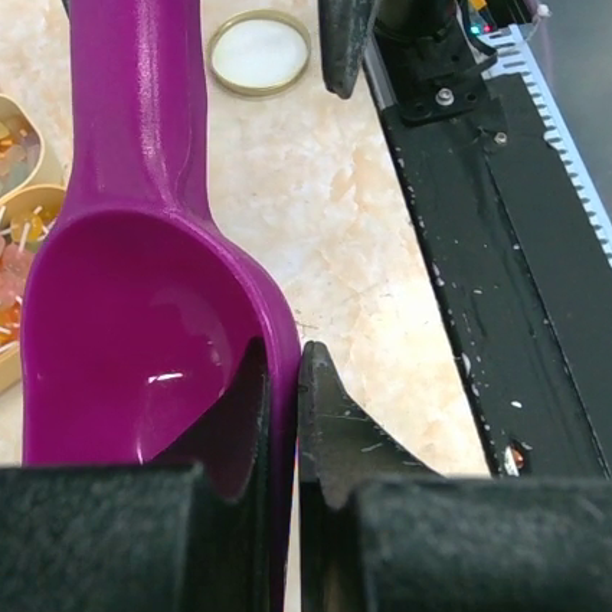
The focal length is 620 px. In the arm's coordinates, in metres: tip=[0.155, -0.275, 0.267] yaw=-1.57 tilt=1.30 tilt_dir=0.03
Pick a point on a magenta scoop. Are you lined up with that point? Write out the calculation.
Magenta scoop: pixel (150, 297)
Going straight down, the gripper lands at: (289, 357)
Offset right in the image ≈ -0.029 m
Offset up in the image ≈ 0.010 m
Image right, in the arm's axes = (cos(yaw), sin(yaw)) = (cos(-1.57), sin(-1.57)) = (0.001, -1.000)
Image up, in the arm's axes = (-sin(yaw), cos(yaw)) = (1.000, 0.001)
Move = offset right × image right + offset up × image up = -0.029 × (0.001, -1.000) + 0.010 × (1.000, 0.001) = (0.010, 0.029) m
Target = tip + move = (0.155, -0.275) + (0.010, 0.029) = (0.165, -0.246) m
Distance to move = √(0.010² + 0.029²) = 0.031 m
Lined up (within 0.02 m)? 0.031 ≥ 0.02, so no
